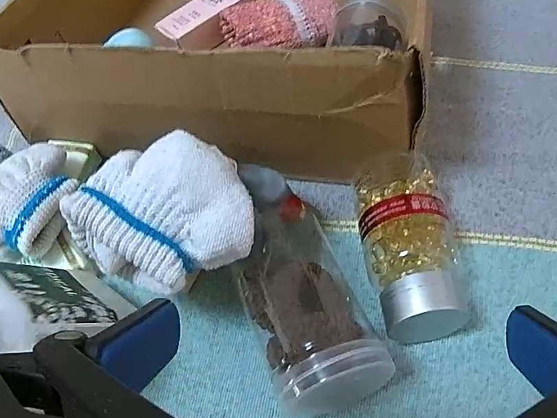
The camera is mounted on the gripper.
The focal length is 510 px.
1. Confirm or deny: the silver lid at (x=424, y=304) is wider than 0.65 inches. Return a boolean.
True
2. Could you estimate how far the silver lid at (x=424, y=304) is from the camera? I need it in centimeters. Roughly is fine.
Approx. 21 centimeters
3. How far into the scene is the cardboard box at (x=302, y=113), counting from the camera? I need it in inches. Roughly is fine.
Approx. 10 inches
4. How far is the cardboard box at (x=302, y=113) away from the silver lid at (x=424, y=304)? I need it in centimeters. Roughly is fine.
Approx. 11 centimeters
